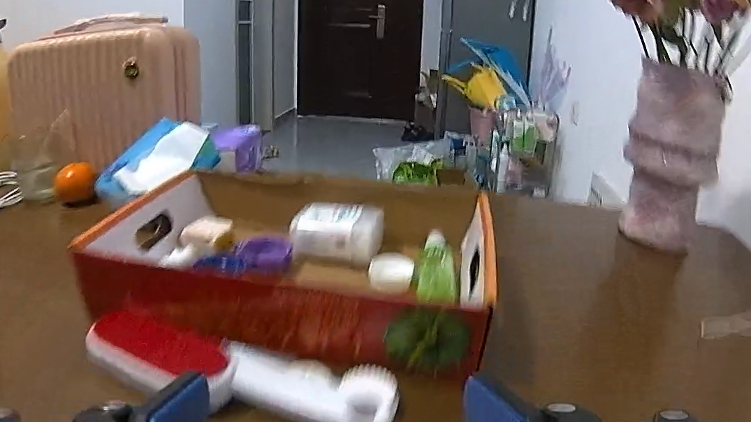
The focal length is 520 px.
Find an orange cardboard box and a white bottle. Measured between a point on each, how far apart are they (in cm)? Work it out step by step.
Orange cardboard box: at (269, 306), depth ≈ 35.5 cm
White bottle: at (337, 231), depth ≈ 49.9 cm
Gap in the image plane ≈ 7.5 cm
Depth gap = 49.9 − 35.5 = 14.4 cm
Total distance = √(gap in the image plane² + depth gap²) = √(7.5² + 14.4²) = 16.2 cm
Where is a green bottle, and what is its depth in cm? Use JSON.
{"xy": [436, 273], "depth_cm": 45.9}
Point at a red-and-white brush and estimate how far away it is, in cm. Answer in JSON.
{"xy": [241, 369], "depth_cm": 32.9}
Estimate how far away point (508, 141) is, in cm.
203.8
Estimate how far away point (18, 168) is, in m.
0.662
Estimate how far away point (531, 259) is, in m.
0.549
